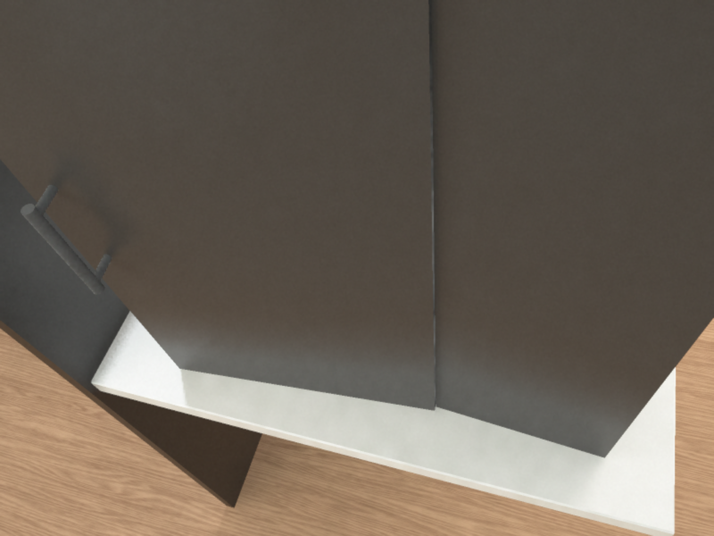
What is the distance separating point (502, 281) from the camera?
45.4 centimetres

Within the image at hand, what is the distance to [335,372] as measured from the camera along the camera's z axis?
677 millimetres

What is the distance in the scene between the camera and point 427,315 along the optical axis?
1.719ft

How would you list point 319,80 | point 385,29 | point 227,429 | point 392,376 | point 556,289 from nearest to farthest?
1. point 385,29
2. point 319,80
3. point 556,289
4. point 392,376
5. point 227,429

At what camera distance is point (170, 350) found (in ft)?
2.401

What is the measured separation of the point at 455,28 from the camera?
11.45 inches

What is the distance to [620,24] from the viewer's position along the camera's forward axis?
261 millimetres

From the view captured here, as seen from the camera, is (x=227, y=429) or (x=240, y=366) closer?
(x=240, y=366)

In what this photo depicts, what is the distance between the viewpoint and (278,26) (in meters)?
0.306

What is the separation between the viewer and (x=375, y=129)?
352mm

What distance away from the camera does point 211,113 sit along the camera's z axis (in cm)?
37.0

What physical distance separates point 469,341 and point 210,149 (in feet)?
0.955

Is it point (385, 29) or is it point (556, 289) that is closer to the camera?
point (385, 29)

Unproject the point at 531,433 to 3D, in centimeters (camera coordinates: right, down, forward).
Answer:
(19.8, 18.7, 68.0)

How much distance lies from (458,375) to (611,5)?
428 millimetres

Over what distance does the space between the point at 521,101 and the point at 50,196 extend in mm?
366

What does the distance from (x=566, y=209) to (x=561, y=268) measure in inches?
2.45

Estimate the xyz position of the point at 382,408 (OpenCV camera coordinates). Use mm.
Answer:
(31, 169, 723)

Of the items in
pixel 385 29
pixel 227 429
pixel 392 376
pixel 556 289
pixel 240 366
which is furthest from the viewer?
pixel 227 429

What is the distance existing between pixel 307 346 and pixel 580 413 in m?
0.282

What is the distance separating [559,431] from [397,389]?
18.0cm

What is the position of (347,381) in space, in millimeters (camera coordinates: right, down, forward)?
(-11, 130, 691)

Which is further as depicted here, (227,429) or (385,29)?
(227,429)
